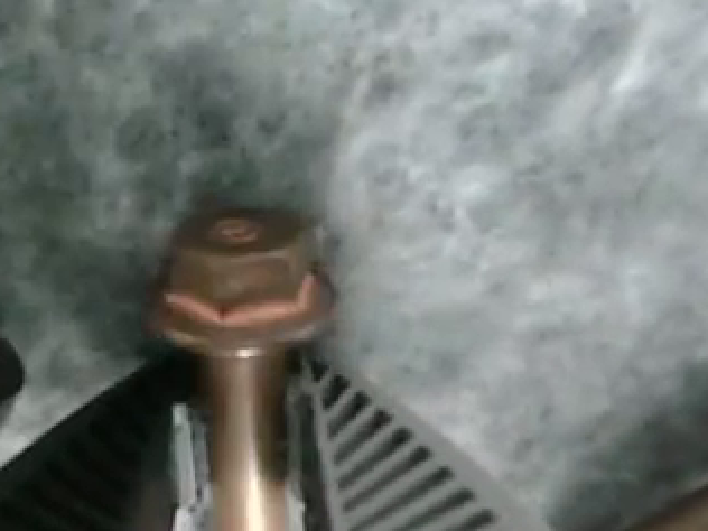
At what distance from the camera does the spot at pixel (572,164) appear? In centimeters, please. I'd estimate 12 centimeters.
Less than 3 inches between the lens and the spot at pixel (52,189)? No
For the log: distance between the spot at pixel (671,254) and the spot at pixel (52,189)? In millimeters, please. Somewhere around 71 millimeters.
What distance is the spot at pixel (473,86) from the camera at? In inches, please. Roughly 4 inches from the viewpoint.
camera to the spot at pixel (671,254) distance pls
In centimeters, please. 12 centimeters.
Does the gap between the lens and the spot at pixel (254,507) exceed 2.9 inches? Yes
